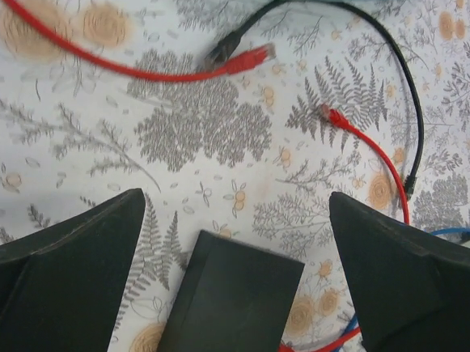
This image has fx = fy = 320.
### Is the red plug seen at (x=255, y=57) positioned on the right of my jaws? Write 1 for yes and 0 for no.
1

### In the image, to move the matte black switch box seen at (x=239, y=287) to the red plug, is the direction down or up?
up

